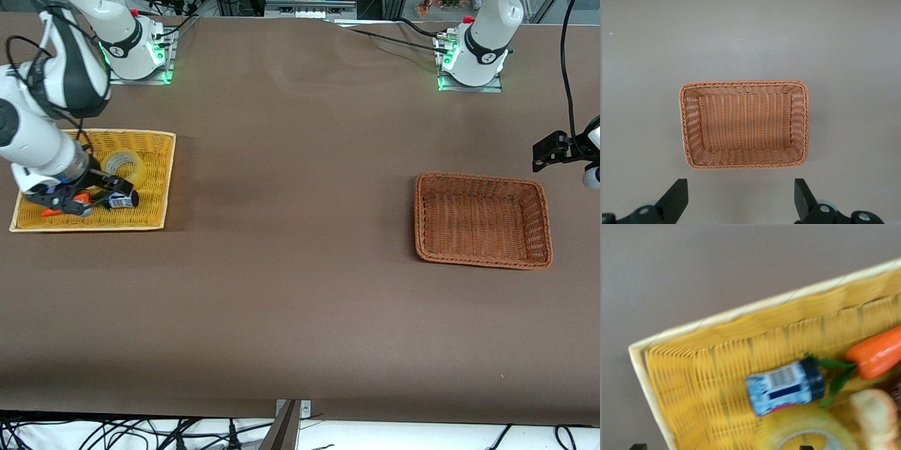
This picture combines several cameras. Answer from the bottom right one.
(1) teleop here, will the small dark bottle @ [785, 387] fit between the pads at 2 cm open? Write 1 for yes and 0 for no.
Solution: 0
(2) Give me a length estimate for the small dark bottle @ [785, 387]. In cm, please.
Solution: 7.9
